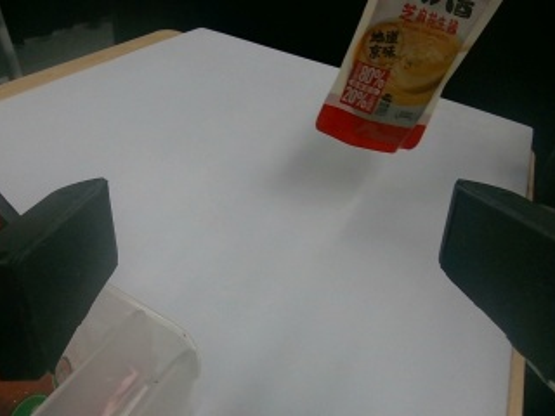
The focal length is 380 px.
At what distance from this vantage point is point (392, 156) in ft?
1.30

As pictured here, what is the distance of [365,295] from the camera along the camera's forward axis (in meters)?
0.26

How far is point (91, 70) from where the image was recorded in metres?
0.46

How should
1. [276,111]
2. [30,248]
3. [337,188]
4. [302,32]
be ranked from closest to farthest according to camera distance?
[30,248], [337,188], [276,111], [302,32]

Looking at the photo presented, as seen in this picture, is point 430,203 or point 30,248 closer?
point 30,248

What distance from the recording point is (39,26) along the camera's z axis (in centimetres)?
201.5

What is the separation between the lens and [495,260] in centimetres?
8.2

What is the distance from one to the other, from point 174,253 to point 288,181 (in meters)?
0.13

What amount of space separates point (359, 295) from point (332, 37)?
2.594ft

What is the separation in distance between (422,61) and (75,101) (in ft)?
1.15

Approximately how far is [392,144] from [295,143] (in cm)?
12.8

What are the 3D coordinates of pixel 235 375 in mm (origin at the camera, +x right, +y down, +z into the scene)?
(-24, 93, 207)

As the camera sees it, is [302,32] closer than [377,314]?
No

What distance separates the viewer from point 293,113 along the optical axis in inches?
17.16

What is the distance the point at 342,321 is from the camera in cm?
24.1

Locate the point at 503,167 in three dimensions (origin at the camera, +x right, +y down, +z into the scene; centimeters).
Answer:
(23.5, -4.3, 40.5)

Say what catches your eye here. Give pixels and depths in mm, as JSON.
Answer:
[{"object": "pouch", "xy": [398, 70], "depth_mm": 257}]

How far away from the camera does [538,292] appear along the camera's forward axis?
0.07 metres
